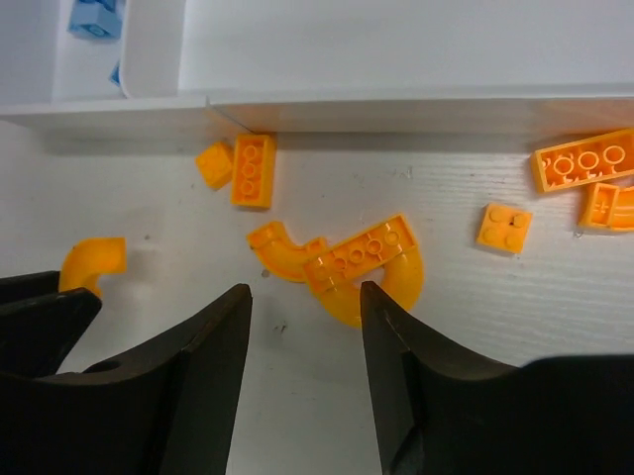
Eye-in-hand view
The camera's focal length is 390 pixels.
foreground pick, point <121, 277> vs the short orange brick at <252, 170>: the short orange brick at <252, 170>
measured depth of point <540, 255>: 150mm
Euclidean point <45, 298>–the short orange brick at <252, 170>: 98mm
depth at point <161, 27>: 180mm
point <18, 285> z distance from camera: 163mm
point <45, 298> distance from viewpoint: 151mm
